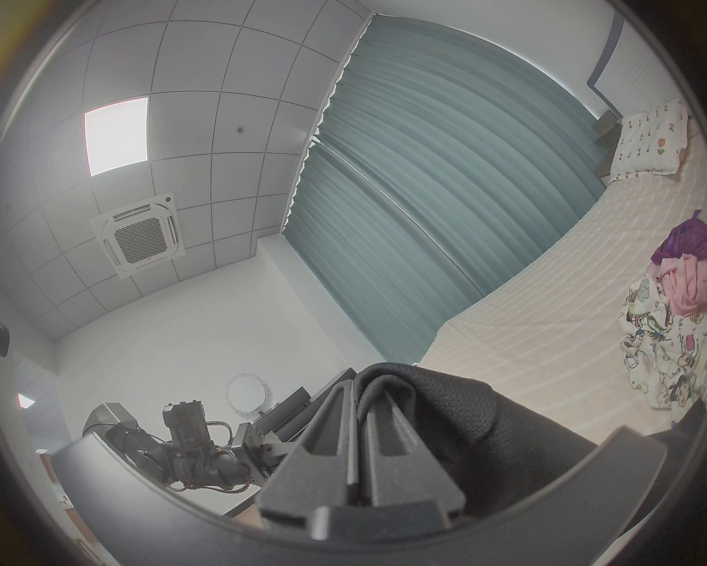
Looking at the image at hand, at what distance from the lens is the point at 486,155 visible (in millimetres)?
1062

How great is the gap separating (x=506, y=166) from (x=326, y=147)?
6.043 ft

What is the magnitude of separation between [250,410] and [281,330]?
109.5 cm

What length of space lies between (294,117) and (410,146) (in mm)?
1334

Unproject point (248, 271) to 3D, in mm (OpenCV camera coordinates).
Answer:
(-1657, -185, 2798)

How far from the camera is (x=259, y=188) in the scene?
2.139 meters

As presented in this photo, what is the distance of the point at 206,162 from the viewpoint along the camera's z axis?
54.94 inches

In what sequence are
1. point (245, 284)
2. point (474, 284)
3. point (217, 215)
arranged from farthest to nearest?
point (245, 284)
point (217, 215)
point (474, 284)

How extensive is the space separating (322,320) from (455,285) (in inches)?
67.10

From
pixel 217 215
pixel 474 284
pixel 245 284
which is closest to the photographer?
pixel 474 284

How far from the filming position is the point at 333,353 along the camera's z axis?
2.470m

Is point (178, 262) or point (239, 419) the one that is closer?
point (239, 419)

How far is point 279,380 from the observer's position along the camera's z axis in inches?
83.73

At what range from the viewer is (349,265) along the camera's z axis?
7.785ft

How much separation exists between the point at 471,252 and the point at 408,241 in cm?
58.4

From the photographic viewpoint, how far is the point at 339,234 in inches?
90.23

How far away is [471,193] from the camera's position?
125.4cm

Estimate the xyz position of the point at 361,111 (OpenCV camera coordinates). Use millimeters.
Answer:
(90, -1705, 1502)

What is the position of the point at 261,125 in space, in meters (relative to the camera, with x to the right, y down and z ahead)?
(-0.933, -1.610, 1.489)

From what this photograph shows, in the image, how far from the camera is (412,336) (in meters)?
2.119

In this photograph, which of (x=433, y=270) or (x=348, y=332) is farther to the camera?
(x=348, y=332)

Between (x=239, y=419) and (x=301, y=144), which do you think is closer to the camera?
(x=239, y=419)

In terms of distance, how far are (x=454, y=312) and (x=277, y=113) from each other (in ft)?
8.820
